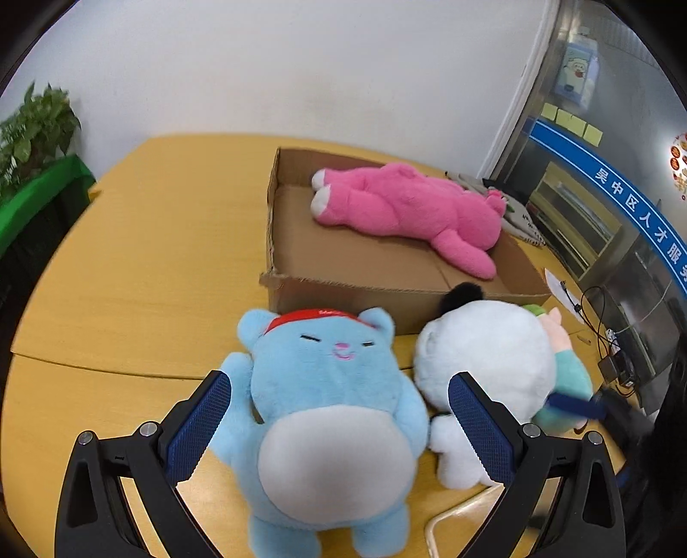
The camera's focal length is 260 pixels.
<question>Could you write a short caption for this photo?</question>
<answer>A gripper reaches toward plush toys on a yellow table, with one more lying in an open box.</answer>
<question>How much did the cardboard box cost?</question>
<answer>Can't tell from the photo.</answer>
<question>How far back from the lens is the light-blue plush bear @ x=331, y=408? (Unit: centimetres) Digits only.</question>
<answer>15</answer>
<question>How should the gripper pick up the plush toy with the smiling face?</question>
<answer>Squeeze gently around its soft body.</answer>
